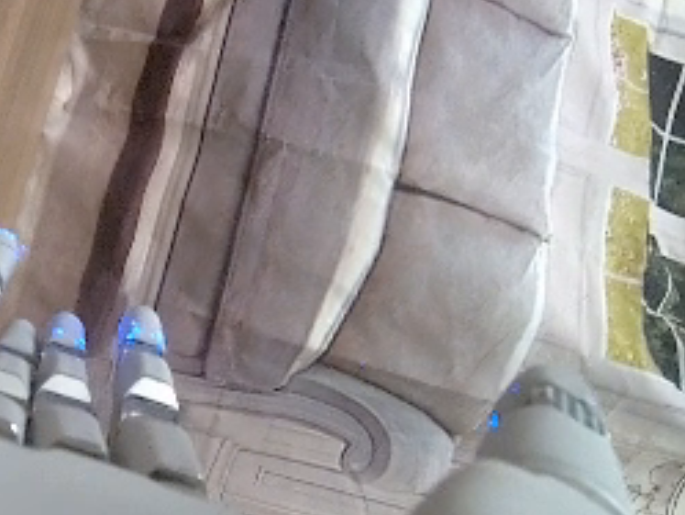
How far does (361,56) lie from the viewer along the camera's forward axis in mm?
578

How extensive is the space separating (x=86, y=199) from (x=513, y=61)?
15.90 inches

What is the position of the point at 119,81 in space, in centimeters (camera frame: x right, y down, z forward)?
(-20.0, -15.0, 53.9)

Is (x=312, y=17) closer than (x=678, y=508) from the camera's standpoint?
Yes

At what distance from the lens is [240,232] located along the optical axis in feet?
1.695

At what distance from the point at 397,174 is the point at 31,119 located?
0.306 m

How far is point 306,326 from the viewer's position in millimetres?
526

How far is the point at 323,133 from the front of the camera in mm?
554

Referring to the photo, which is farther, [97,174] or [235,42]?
[235,42]

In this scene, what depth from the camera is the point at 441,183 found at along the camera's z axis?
579 mm

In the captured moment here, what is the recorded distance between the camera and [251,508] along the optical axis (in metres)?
0.554

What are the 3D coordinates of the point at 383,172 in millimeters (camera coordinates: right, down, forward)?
(27, -65, 559)

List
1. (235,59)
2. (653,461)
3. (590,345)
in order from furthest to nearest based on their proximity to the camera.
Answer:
(653,461)
(590,345)
(235,59)

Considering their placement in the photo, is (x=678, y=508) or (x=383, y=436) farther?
(x=678, y=508)

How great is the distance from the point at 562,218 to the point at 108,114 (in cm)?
41.0

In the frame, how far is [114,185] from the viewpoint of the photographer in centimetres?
50.9

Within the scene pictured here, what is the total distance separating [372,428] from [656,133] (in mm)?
431

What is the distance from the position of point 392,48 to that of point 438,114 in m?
0.067

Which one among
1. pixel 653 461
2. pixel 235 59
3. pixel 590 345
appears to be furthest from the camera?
pixel 653 461

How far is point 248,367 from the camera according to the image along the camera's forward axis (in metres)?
0.517

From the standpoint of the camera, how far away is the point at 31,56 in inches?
16.13

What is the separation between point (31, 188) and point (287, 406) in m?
0.290

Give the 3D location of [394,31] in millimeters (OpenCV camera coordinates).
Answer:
(36, -180, 592)
